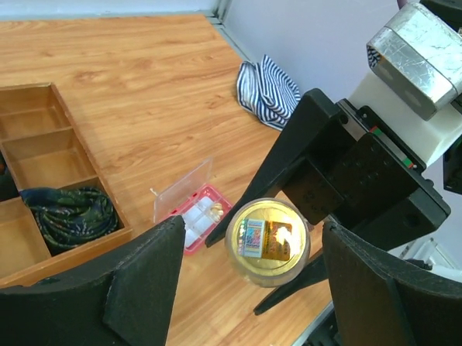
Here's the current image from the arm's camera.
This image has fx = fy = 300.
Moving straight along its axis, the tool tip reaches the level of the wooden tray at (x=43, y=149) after 21.8 centimeters.
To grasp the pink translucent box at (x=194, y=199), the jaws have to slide left.
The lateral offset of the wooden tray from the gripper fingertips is 29.2 centimeters left.
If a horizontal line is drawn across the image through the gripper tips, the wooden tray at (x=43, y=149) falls above it.
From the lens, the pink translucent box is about 46.7 centimeters away.
